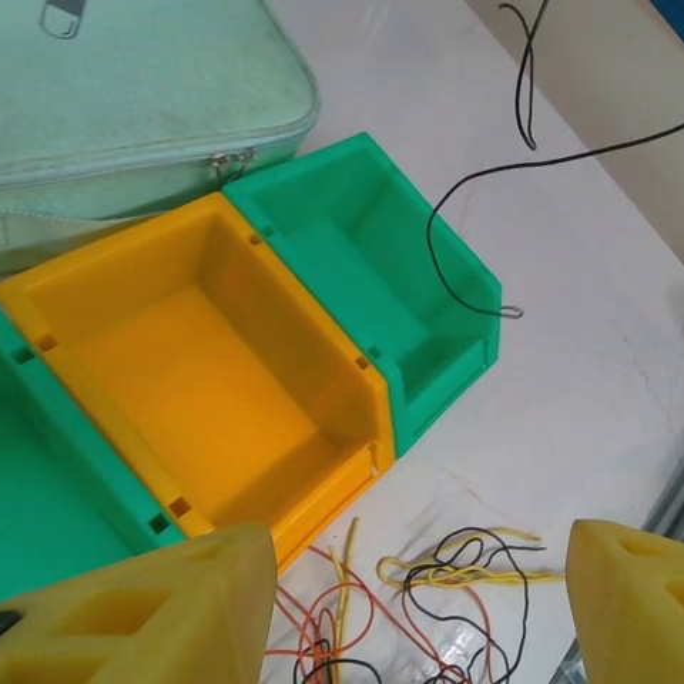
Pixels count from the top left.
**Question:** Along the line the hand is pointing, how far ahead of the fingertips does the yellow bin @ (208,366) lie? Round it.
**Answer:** 23 centimeters.

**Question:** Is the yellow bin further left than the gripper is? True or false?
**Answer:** True.

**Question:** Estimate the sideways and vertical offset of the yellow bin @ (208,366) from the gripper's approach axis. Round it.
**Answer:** Left 12 centimeters; down 9 centimeters.

